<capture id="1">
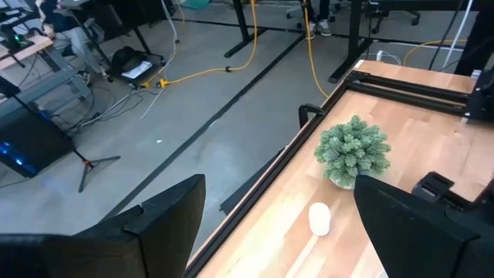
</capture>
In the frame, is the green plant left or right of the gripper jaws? right
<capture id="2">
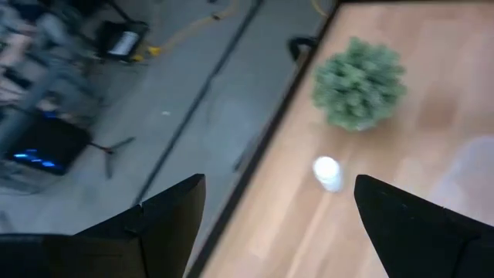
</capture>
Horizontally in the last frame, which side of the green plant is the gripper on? left
